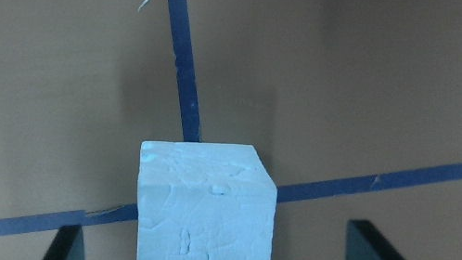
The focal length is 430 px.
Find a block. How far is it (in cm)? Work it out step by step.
Position in the image: (206, 196)
Edges: (139, 219), (273, 222)
Apparent span = √((273 - 139)² + (222 - 219)²) = 134 px
Real span ≈ 6.3 cm
Depth = focal length × real span / apparent span = 430 × 6.3 / 134 = 20.2 cm
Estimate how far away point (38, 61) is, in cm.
24.9
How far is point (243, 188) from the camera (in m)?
0.20
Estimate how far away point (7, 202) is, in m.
0.27
